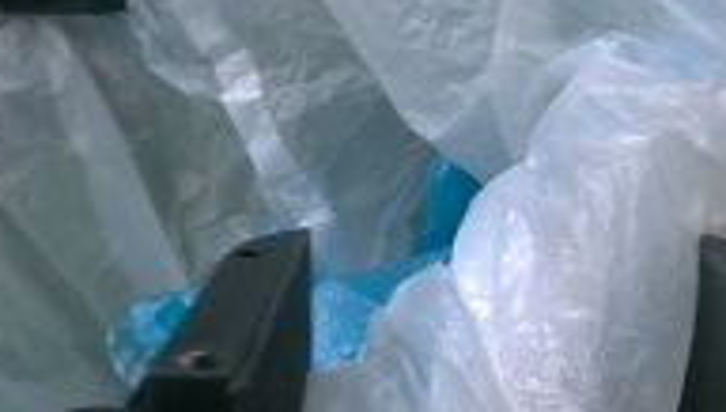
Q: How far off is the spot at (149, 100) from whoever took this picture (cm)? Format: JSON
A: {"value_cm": 27.0}
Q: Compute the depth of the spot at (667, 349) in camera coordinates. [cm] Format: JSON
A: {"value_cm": 9.7}
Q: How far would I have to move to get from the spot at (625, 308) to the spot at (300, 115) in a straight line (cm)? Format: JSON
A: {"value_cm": 18.4}
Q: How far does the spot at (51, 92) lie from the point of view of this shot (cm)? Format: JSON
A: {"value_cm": 26.5}
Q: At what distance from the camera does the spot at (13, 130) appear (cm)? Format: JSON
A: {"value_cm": 26.0}
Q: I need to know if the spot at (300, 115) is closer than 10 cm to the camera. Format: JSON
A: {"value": false}
